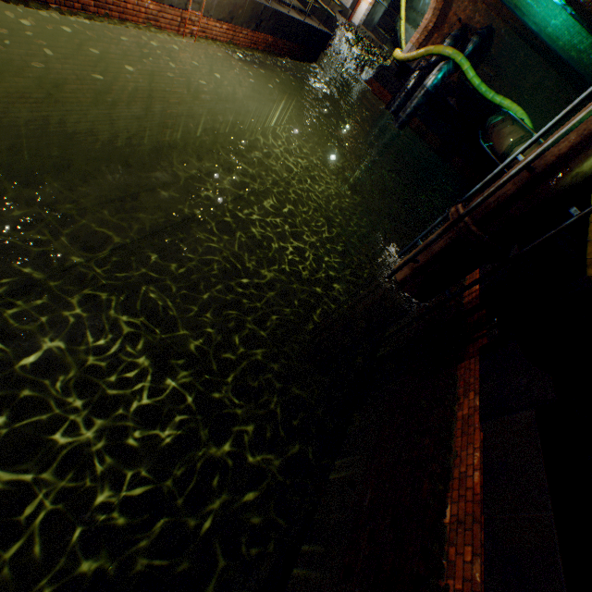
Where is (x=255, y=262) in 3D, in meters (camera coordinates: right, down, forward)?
(-1.40, -1.18, 10.32)

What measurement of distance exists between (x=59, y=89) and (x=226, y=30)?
4.95 meters

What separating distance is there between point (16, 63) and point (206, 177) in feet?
19.0

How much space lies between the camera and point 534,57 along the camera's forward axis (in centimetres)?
1527

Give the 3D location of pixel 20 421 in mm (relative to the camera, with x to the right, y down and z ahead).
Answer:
(-4808, 2190, 5172)

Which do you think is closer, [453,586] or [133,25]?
[453,586]

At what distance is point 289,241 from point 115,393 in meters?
8.11

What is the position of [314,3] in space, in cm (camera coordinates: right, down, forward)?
(106, -1637, 1655)

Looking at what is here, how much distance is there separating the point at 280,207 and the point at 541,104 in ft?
51.2

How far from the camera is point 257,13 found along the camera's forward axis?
8852 mm

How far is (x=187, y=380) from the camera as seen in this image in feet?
22.4

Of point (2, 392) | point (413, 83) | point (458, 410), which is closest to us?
point (458, 410)

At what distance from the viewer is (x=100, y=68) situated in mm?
6598

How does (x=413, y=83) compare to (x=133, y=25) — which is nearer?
(x=133, y=25)

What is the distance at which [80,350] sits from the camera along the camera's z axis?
6.22 meters

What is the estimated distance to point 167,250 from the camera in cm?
864

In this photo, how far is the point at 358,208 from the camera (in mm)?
17438

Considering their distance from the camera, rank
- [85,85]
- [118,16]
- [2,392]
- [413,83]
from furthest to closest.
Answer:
[413,83] → [85,85] → [118,16] → [2,392]

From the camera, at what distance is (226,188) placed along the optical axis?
37.4ft

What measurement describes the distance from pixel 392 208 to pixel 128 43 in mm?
15750

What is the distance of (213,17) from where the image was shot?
7781 mm

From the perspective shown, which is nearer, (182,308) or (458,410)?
(458,410)

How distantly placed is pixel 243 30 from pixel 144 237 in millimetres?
6975
